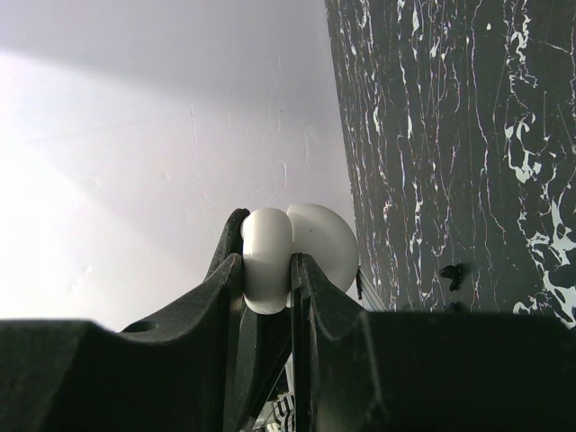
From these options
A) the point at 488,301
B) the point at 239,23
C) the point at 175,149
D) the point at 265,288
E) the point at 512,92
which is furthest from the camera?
the point at 175,149

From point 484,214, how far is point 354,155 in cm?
44.5

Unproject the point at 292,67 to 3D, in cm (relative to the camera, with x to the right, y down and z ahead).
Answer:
(0.7, -32.7, 76.1)

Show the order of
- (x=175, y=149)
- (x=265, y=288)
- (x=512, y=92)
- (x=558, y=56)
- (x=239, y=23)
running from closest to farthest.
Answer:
(x=265, y=288), (x=558, y=56), (x=512, y=92), (x=239, y=23), (x=175, y=149)

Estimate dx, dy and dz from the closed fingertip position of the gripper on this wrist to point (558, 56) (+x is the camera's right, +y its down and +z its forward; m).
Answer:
(0.155, -0.105, 0.041)

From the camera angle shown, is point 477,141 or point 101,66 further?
point 101,66

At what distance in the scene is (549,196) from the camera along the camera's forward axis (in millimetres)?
215

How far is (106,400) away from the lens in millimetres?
37

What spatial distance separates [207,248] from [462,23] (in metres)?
0.712

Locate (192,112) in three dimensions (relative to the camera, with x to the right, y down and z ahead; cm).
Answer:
(-21.2, -23.6, 77.5)

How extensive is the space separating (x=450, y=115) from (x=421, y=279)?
22.7cm

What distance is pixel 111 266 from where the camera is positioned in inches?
33.88

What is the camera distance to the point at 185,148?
2.609ft

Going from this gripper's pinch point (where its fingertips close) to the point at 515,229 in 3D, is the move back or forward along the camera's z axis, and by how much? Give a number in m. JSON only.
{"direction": "forward", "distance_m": 0.104}

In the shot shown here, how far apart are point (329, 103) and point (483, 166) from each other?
553 millimetres

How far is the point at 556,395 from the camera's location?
0.100 ft

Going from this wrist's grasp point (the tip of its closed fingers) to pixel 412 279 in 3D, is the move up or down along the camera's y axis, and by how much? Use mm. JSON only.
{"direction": "down", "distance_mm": 68}

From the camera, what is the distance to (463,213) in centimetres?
32.1

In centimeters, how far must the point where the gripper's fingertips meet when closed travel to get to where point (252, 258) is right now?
1.3

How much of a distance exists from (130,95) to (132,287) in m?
0.455

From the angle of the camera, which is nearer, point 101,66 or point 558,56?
point 558,56

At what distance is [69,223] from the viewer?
82.8cm

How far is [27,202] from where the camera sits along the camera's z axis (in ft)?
2.660

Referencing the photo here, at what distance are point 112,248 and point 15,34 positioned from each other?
19.17 inches

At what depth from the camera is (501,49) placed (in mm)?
232

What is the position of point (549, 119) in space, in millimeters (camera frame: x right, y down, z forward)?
(152, -58, 204)
